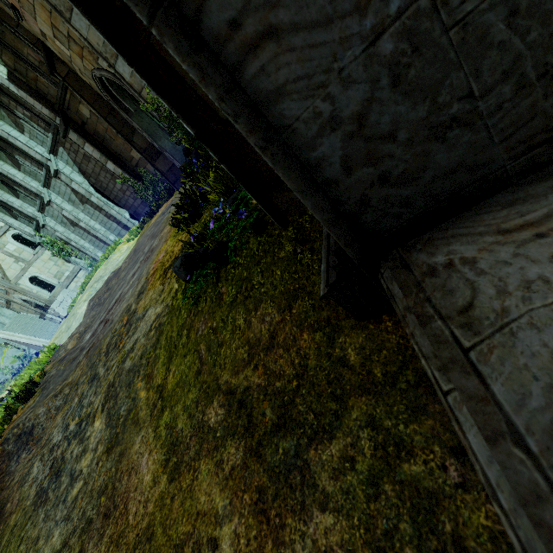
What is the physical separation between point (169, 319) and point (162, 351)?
0.35 meters

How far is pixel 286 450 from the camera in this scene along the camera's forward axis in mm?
1372

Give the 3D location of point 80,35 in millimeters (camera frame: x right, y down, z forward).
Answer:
(-4888, -6011, 6906)

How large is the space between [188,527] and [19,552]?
283cm

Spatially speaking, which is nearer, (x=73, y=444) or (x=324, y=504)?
(x=324, y=504)

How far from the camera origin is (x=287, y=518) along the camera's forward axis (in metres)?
1.20

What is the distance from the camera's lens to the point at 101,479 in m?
2.45

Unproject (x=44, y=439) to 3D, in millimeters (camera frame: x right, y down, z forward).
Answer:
(-3602, 2529, 4293)

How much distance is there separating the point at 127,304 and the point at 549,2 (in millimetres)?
5933

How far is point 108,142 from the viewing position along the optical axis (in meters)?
13.6

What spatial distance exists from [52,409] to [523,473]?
642cm

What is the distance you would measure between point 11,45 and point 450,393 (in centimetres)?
1793

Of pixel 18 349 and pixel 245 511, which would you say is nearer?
pixel 245 511

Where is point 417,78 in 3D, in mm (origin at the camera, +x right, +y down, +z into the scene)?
(295, -414, 578)

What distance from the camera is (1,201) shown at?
67.5 ft

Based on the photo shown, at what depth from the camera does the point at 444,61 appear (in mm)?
556

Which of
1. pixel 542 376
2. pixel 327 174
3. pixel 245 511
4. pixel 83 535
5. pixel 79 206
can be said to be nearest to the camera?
pixel 542 376

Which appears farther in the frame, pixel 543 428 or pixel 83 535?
pixel 83 535

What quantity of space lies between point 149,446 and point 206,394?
67 centimetres

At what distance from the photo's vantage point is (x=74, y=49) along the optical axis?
804 centimetres

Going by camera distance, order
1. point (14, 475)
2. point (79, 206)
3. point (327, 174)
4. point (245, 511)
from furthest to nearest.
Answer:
point (79, 206), point (14, 475), point (245, 511), point (327, 174)

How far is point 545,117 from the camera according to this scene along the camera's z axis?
62 cm

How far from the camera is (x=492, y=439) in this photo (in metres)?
0.50
